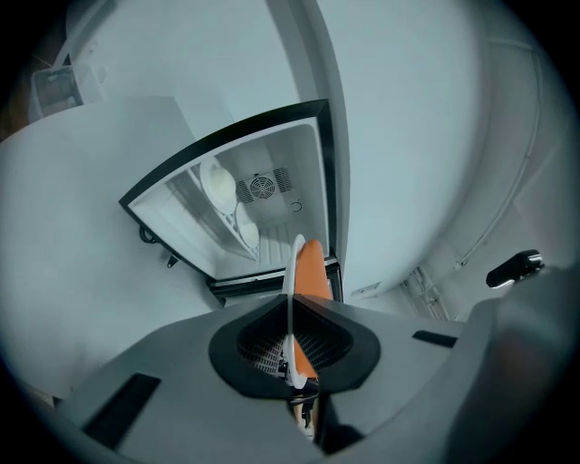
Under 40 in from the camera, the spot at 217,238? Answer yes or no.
yes
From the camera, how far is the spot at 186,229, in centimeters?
It's 36.6 cm away.
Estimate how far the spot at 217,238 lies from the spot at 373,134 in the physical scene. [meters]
Roughly 0.848 m in a straight line.
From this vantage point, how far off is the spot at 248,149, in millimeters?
Roughly 353 mm.
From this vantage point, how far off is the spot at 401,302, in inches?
About 87.3 in.
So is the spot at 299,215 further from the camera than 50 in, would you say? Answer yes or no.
no
